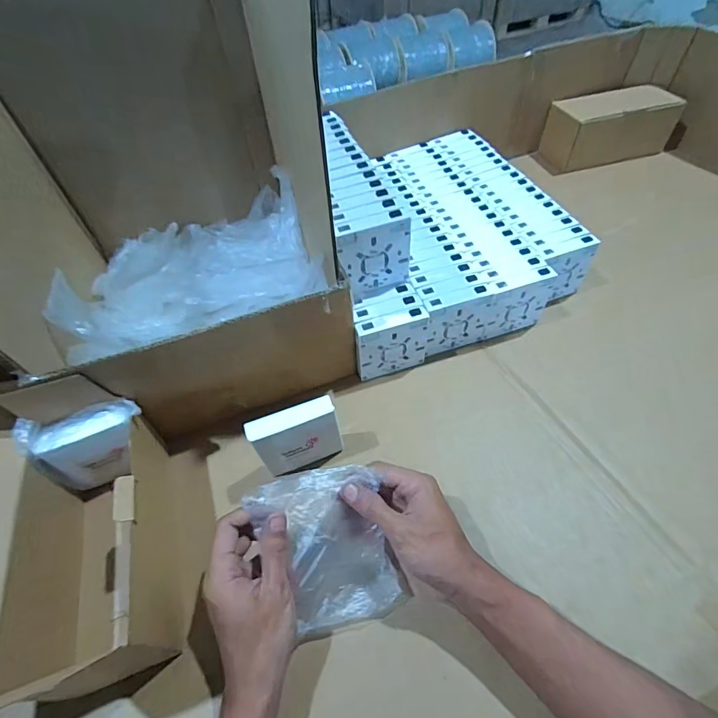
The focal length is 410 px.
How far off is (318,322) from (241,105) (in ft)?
1.068

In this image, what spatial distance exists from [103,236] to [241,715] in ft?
1.858

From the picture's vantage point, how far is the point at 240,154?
56.2cm

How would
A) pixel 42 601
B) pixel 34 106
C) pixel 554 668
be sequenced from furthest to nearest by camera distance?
pixel 34 106
pixel 42 601
pixel 554 668

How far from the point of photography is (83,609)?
37.2cm

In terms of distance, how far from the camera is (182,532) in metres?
0.410

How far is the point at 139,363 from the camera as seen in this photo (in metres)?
0.381

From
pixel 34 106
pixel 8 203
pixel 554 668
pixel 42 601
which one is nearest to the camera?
pixel 554 668

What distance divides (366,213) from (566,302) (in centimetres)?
32.1

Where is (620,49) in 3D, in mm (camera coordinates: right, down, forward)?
(474, -562, 748)

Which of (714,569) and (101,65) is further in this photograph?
(101,65)

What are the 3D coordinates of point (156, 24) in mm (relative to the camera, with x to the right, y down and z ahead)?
(-222, -367, 448)

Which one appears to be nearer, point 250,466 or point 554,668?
point 554,668

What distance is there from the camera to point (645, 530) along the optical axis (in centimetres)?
39.1

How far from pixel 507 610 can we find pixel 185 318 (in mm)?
448

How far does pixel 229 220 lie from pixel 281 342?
0.982 ft

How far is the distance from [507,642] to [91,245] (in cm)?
64.2

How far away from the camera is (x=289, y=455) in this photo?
16.31 inches

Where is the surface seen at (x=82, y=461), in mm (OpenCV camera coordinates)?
(-272, 101, 396)

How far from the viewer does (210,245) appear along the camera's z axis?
523 mm

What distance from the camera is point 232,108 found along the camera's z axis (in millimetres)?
524

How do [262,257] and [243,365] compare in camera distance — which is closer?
[243,365]

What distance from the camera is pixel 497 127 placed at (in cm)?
74.6
